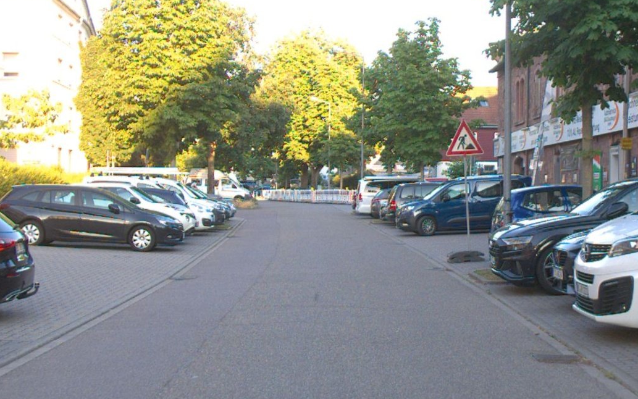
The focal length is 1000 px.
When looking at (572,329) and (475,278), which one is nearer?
(572,329)

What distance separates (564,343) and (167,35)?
30.9 m

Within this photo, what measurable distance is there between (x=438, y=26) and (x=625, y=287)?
33.5m

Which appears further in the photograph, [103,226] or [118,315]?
[103,226]

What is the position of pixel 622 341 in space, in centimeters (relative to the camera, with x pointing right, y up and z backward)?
(311, -139, -1007)

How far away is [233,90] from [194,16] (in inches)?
126

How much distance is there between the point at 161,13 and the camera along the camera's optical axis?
37.4 meters

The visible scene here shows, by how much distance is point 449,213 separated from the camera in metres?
32.4

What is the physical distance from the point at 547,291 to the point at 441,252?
916 cm

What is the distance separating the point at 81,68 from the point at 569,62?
214 ft

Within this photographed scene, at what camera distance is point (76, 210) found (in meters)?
24.5

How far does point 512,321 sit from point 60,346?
5176 mm

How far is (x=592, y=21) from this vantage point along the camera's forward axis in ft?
50.9

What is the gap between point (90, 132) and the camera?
2672 inches

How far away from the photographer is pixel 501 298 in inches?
574

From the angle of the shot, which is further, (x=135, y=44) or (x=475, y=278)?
(x=135, y=44)

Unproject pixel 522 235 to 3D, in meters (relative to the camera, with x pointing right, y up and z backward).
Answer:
(3.11, -0.53, -15.08)

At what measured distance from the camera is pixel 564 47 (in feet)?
53.4

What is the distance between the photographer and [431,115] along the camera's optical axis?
141ft

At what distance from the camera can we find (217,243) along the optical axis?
28.3 metres

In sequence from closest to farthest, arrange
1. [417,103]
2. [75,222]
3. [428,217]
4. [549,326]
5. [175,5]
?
[549,326], [75,222], [428,217], [175,5], [417,103]

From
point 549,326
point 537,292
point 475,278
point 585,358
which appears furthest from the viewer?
point 475,278

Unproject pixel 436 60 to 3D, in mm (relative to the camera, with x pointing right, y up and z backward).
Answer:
(4996, 5645, -42191)
